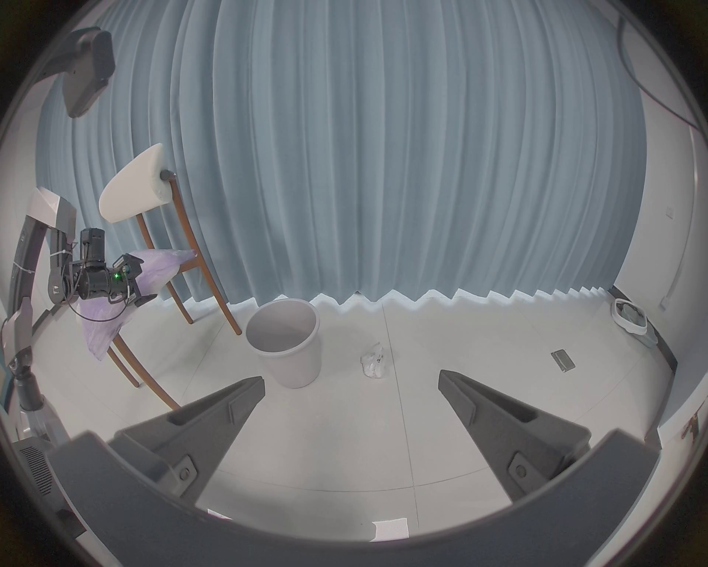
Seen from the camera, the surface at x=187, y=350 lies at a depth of 67.5 cm.
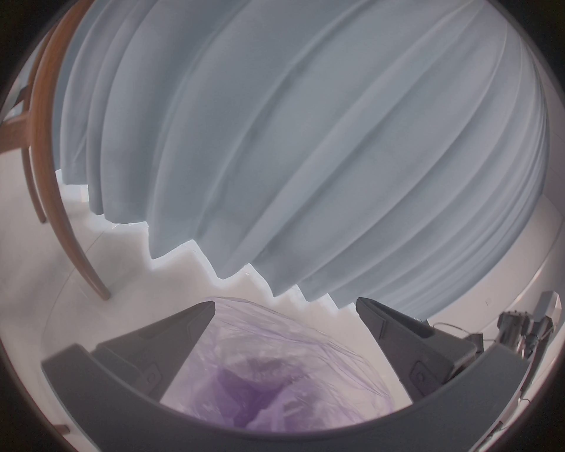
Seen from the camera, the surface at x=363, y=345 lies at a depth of 59.4 cm.
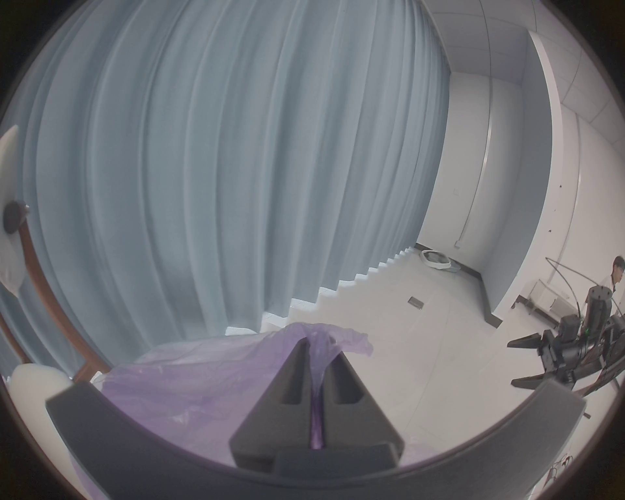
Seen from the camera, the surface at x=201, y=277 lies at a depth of 43.4 cm.
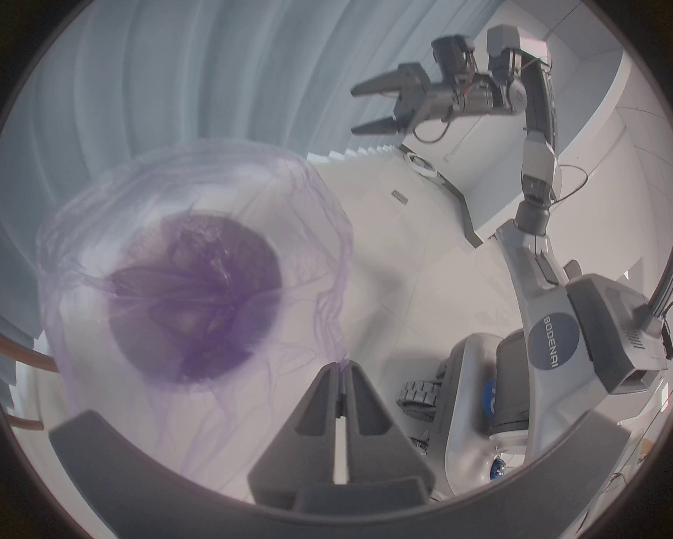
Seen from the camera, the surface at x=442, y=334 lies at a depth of 57.4 cm.
